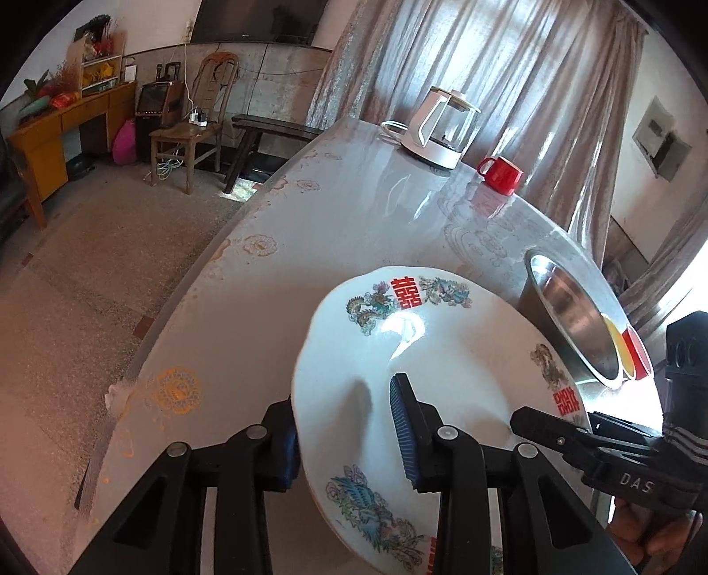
[request] How far is the surface at (572, 208) from where the picture was taken? Tell me briefly.
[reply] Maybe 1.27m.
[request] How far off is the surface at (319, 178) from whoever took this picture? Tell me briefly.
[reply] Estimated at 0.29m.
[request] Depth reading at the surface at (427, 91)? Tell me briefly.
[reply] Approximately 1.22m.
[request] Let me know the depth of the surface at (545, 182). Tell me briefly.
[reply] Roughly 1.33m.
[request] depth check: the surface at (230, 108) vs the surface at (479, 297), which is farther
Answer in a sentence.
[reply] The surface at (230, 108) is more distant.
[request] In this picture, how far from the camera is the surface at (242, 216)? Answer in a sentence.
[reply] It's about 0.21m away.
[request] Find the real distance, not the image one, between the surface at (479, 297) and the surface at (545, 182). Tell me briefly.
[reply] Straight line: 1.86m.
